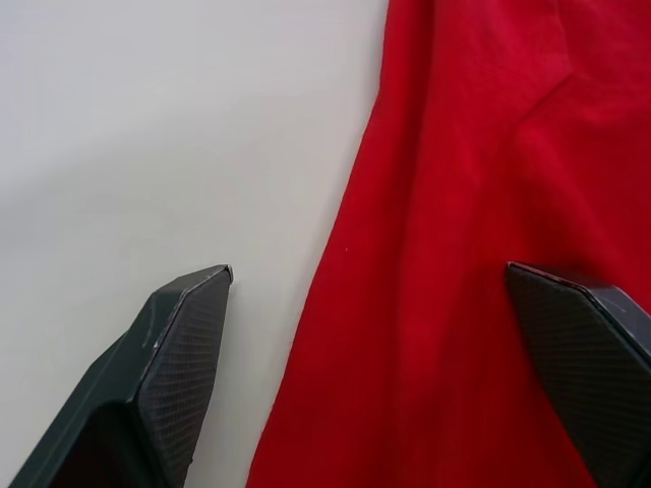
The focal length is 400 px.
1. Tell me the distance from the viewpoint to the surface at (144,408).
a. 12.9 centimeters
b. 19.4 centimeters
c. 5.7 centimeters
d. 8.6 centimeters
c. 5.7 centimeters
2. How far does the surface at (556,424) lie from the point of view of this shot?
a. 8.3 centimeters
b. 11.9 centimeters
a. 8.3 centimeters
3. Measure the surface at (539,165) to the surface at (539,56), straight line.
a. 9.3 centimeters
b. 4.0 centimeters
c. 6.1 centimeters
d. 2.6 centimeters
b. 4.0 centimeters
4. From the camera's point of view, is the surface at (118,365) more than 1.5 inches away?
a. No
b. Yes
b. Yes
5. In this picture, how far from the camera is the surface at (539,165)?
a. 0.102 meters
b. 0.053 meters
a. 0.102 meters
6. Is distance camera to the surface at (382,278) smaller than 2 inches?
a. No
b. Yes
a. No
